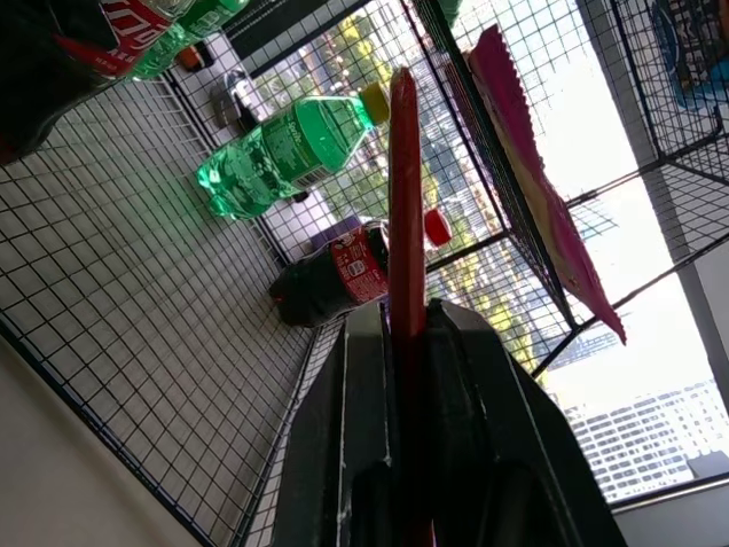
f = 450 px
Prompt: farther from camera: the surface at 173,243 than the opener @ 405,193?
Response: Yes.

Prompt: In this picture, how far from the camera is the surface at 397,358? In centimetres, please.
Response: 7.8

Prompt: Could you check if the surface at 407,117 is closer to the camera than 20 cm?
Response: Yes.

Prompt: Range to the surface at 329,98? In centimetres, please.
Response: 35.1

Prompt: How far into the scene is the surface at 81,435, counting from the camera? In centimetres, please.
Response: 19.3

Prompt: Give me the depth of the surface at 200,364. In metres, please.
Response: 0.279

